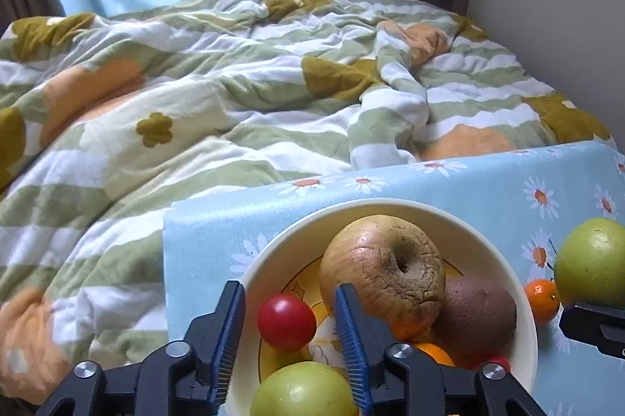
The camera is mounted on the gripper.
On a slide of this picture viewed from its printed side, which way from the kiwi at [473, 323] is the small round red fruit at [286, 321], right or left?
left
If an object at the centre and the cream ceramic bowl at [462, 246] were listed from right to left, would the cream ceramic bowl at [462, 246] be listed before or after the centre object?
before
If crop_x is updated from the wrinkled brown apple at [394, 265]'s center x to the small round red fruit at [286, 321]'s center x, does the crop move toward the right or left?
left
The kiwi at [473, 323] would vanish from the frame earliest under a pan in which direction, right or left?
left
